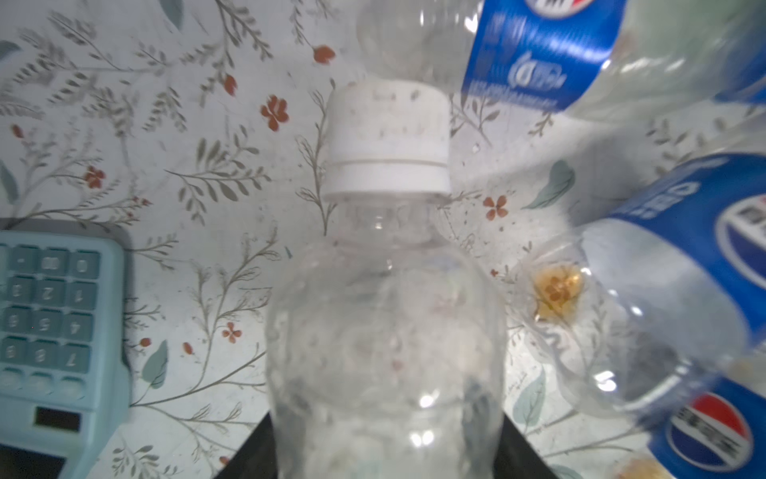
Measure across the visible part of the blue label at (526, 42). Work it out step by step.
Actual size ≈ 4.1 cm
Edges: (476, 31), (608, 60)
Size in pixels = √((608 - 476)² + (60 - 31)²) = 135 px
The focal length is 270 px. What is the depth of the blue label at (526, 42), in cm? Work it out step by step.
Depth = focal length × actual size / size in pixels = 270 × 4.1 / 135 = 8.2 cm
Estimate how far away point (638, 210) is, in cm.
9.4
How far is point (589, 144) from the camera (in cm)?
12.9
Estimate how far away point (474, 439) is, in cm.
6.3
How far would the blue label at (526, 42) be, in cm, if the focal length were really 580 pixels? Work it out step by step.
Depth = focal length × actual size / size in pixels = 580 × 4.1 / 135 = 17.6 cm
